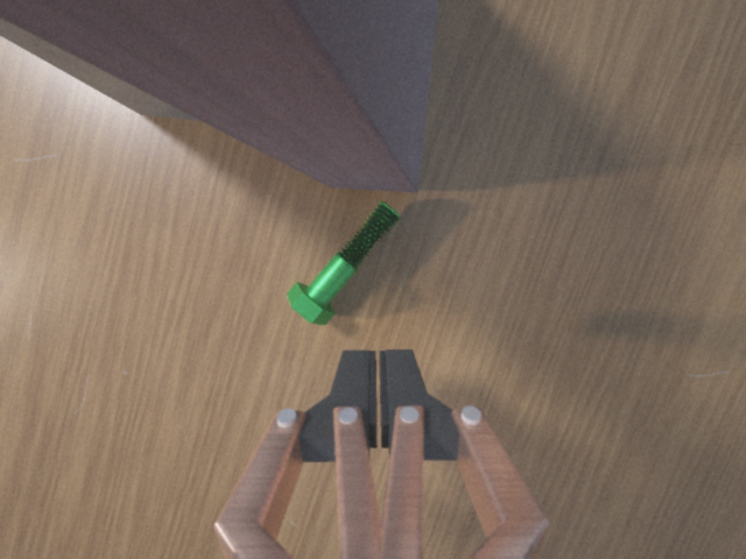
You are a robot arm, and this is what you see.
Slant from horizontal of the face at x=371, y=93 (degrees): 75°
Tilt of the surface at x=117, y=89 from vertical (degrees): 0°
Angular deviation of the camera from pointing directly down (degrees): 6°
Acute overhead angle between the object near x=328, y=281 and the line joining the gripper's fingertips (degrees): 48°
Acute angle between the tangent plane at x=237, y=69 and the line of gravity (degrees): 0°
